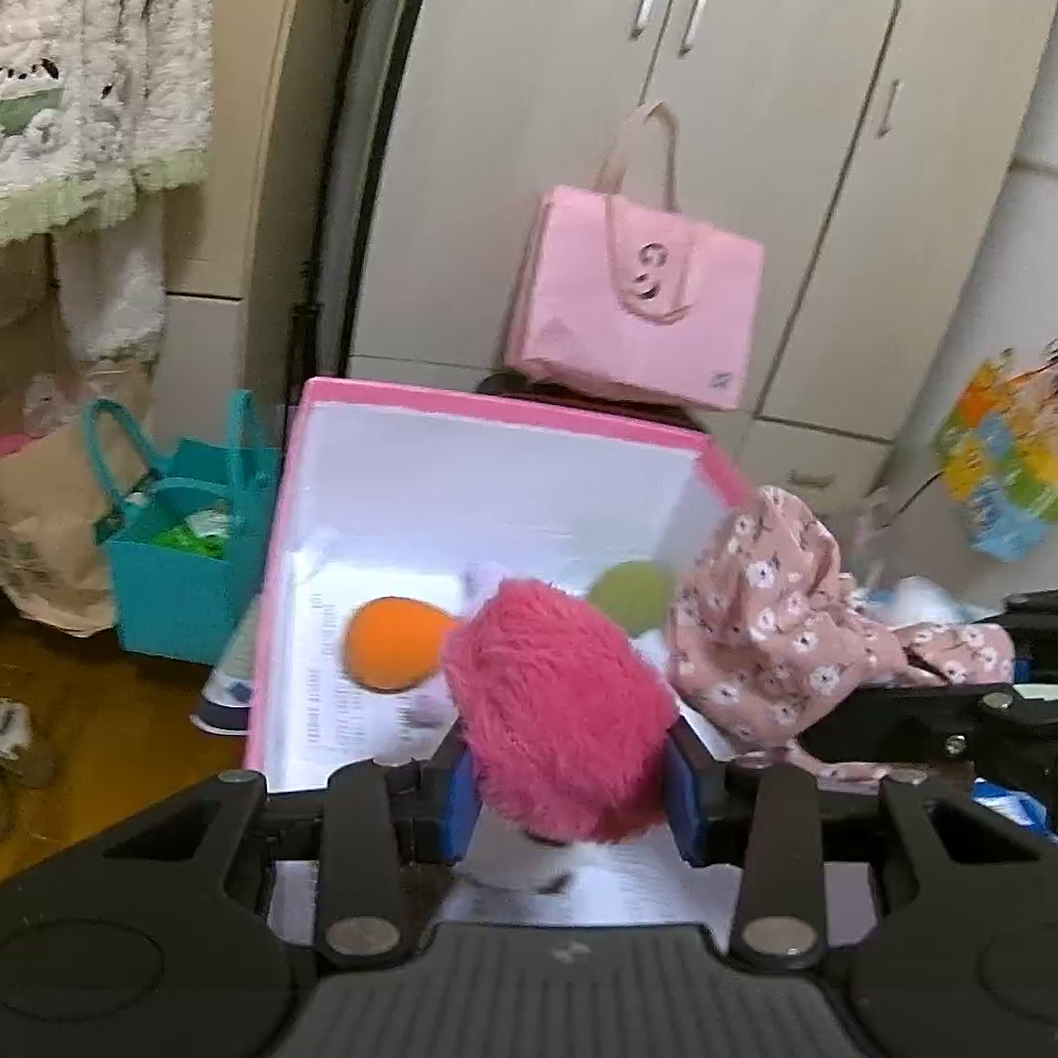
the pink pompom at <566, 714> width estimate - 0.041m
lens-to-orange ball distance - 0.290m
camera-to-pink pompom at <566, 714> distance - 0.135m
